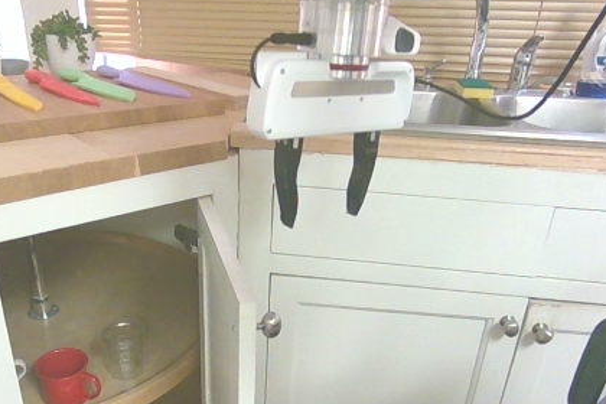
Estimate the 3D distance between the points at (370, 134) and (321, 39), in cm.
13.0
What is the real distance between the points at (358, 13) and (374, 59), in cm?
6.6
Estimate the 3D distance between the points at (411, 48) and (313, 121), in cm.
13.0
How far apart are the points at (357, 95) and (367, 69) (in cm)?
2.8
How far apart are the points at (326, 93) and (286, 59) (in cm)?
6.1
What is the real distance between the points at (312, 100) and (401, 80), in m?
0.120
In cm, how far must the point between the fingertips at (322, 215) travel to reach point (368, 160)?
7.9
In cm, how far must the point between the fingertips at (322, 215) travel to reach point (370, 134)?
10.2
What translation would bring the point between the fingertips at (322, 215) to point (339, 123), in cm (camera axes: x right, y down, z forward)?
1.0, -9.0, -6.0
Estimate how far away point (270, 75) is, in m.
0.518
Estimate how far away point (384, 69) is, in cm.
58.0
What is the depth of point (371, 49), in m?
0.535
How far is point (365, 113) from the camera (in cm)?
59.4
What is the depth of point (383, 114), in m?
0.608
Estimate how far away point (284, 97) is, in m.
0.533
